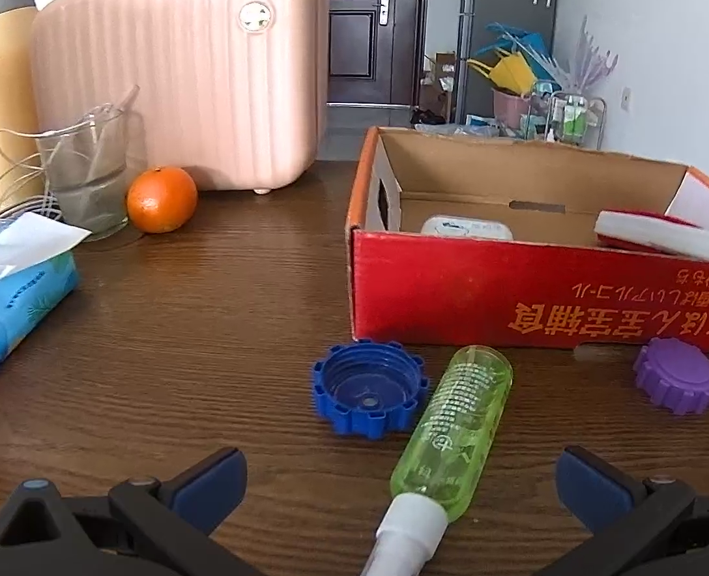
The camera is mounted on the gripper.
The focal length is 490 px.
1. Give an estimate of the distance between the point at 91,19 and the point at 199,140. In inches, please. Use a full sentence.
distance from the point at 91,19 to the point at 199,140 is roughly 6.8 inches
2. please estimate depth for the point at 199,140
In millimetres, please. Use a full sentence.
Along the camera's viewing axis, the point at 199,140 is 428 millimetres out.
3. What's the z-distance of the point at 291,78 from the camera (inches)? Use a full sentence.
The point at 291,78 has a depth from the camera of 15.6 inches.
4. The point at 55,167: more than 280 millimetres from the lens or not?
Yes.
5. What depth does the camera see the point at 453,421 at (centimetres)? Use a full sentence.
The z-distance from the camera to the point at 453,421 is 18.2 centimetres.
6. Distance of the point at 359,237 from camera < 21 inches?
Yes.
